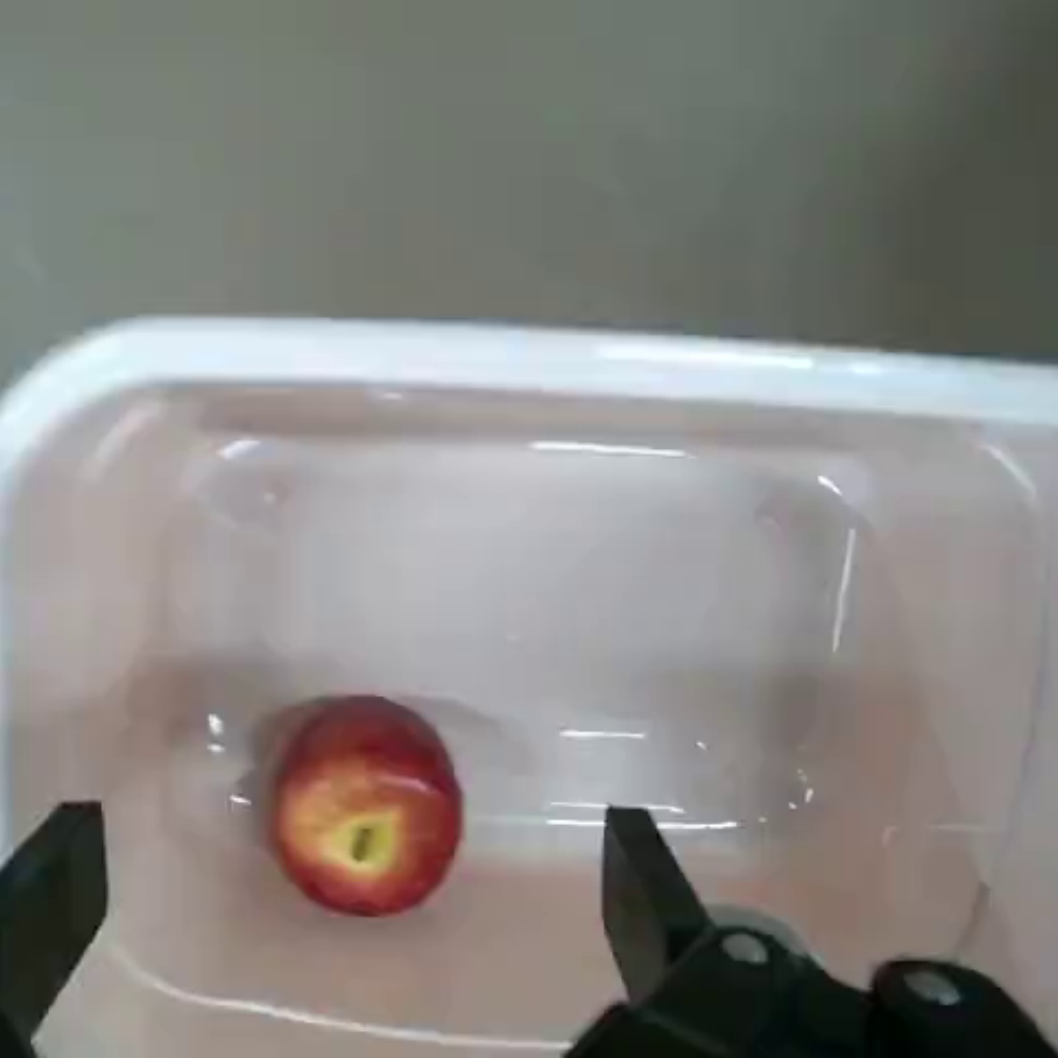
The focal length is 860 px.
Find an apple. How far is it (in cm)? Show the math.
Location: (364, 827)
Endpoints: (366, 697), (366, 915)
Size in pixels = 915 - 697 = 218 px
Physical size ≈ 8.1 cm
Depth = focal length × physical size / size in pixels = 860 × 8.1 / 218 = 32.0 cm
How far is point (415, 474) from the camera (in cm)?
34.7
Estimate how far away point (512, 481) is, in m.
0.348
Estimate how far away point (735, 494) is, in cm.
35.1
